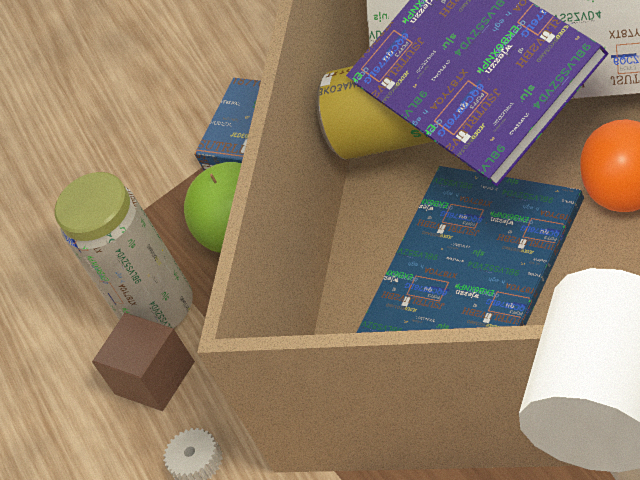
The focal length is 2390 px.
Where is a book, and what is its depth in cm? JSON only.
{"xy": [478, 75], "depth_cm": 184.3}
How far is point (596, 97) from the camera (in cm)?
199.3
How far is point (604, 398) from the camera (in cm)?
130.9
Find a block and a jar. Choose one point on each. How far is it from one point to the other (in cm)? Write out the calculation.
Block: pixel (143, 361), depth ≈ 191.7 cm
Jar: pixel (122, 250), depth ≈ 190.4 cm
Offset in the image plane ≈ 9.0 cm
Depth offset = 191.7 − 190.4 = 1.3 cm
Straight-line distance = √(offset in the image plane² + depth offset²) = √(9.0² + 1.3²) = 9.1 cm
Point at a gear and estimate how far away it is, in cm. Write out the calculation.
Location: (193, 455)
Opposite edges: (164, 454), (221, 454)
Size in the image = 221 − 164 = 57 px
Real size ≈ 4.6 cm
Depth = focal length × real size / size in the image = 2390 × 4.6 / 57 = 192.9 cm
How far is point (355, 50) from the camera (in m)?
2.07
